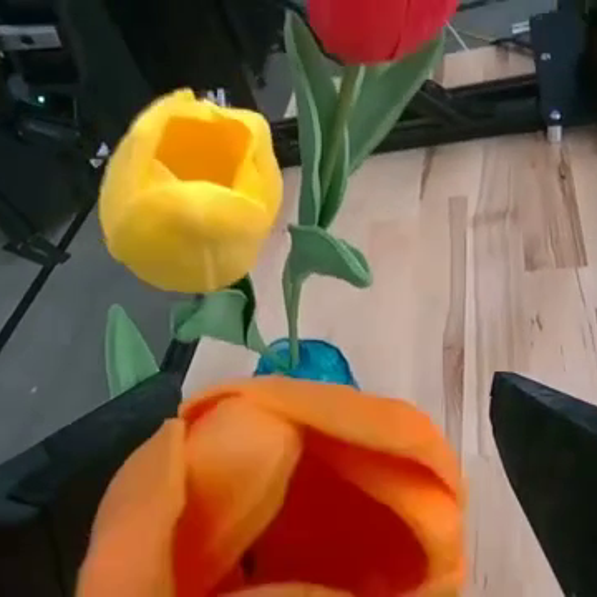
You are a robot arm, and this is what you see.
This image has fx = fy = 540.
aim check on the blue vase at pixel [322, 359], tolerance 4 cm
(yes/no)
Answer: no
